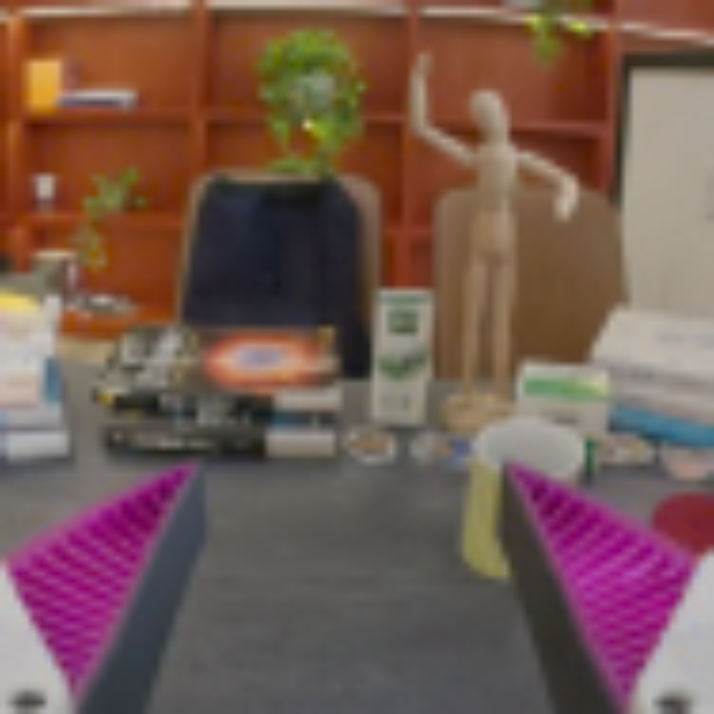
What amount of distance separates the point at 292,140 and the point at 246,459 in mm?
1971

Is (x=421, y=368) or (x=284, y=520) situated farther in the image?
(x=421, y=368)

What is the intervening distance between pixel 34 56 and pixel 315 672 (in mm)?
2809

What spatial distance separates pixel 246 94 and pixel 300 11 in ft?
1.309

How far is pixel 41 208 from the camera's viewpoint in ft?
8.668

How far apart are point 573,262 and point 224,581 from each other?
1.002 meters

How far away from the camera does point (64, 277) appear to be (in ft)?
9.071

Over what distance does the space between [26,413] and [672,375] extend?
2.009 feet

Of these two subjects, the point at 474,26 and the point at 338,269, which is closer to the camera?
the point at 338,269

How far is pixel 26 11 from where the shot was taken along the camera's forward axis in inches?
85.46

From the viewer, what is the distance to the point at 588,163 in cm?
259.1

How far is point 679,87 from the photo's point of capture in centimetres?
111.9

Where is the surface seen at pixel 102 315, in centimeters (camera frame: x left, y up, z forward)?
(110.4, 14.7, 274.8)

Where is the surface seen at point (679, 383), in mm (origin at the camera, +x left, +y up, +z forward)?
(-313, -39, 596)

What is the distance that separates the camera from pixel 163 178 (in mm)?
2623

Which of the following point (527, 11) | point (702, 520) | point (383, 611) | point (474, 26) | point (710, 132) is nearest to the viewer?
point (383, 611)

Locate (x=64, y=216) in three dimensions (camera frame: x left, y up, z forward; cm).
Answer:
(126.2, 55.9, 262.1)

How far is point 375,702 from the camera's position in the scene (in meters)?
0.348

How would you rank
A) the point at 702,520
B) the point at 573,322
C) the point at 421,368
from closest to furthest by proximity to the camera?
the point at 702,520
the point at 421,368
the point at 573,322

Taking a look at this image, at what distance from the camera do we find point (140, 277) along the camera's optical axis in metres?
2.789

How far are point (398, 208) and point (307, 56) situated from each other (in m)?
0.727

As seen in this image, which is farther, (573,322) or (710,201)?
(573,322)

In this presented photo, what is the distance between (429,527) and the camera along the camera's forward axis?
0.510 meters
